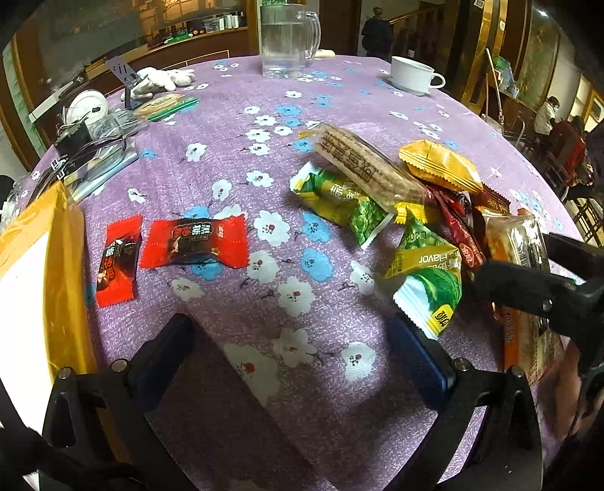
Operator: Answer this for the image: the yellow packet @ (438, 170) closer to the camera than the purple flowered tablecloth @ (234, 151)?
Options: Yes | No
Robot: Yes
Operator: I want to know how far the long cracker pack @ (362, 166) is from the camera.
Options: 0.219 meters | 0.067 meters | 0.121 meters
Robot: 0.121 meters
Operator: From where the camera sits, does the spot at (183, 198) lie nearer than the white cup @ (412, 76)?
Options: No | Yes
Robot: Yes
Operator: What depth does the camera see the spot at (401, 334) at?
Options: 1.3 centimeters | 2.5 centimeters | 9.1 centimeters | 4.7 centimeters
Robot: 9.1 centimeters
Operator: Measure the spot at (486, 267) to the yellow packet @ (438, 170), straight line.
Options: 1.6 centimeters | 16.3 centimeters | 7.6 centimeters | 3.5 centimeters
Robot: 7.6 centimeters
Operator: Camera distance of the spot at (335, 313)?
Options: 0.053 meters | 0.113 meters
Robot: 0.113 meters
